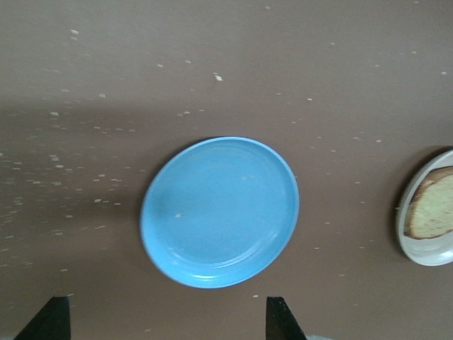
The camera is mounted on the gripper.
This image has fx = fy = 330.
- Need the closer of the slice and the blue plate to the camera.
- The blue plate
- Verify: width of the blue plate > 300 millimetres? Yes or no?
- No
